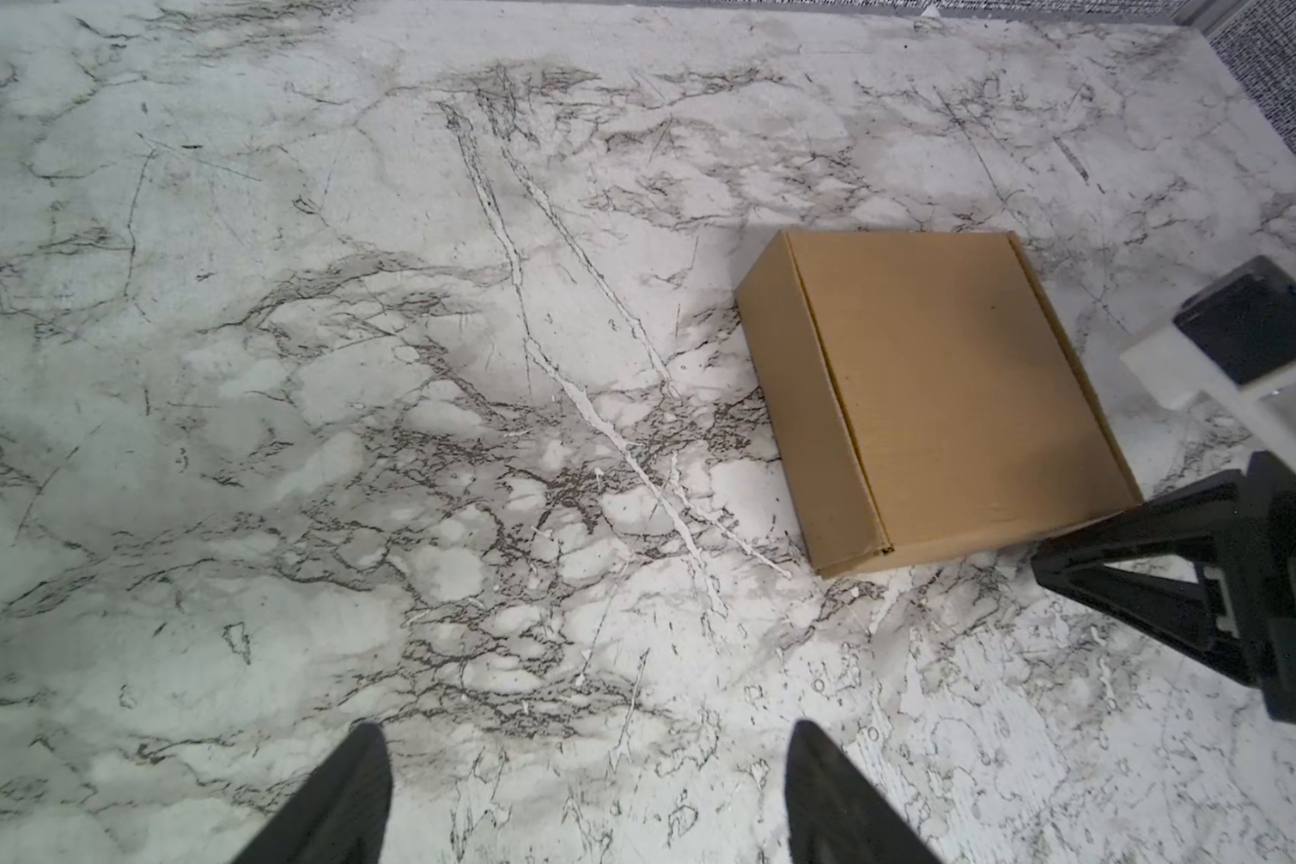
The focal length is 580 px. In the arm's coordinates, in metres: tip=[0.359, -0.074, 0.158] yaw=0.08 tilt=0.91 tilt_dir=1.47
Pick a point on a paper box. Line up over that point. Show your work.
Paper box: at (940, 397)
Going straight down, the gripper lands at: (495, 720)
Offset right in the image ≈ 0.188 m
Offset up in the image ≈ 0.122 m
Image right, in the arm's axes = (cos(yaw), sin(yaw)) = (cos(0.08), sin(0.08)) = (0.997, 0.080)
Image up, in the arm's axes = (-sin(yaw), cos(yaw)) = (-0.080, 0.997)
Move = offset right × image right + offset up × image up = 0.188 × (0.997, 0.080) + 0.122 × (-0.080, 0.997) = (0.178, 0.137) m
Target = tip + move = (0.359, -0.074) + (0.178, 0.137) = (0.537, 0.063) m
Length of the move = √(0.178² + 0.137²) = 0.225 m
Lined up already (within 0.02 m)? 0.225 ≥ 0.02, so no
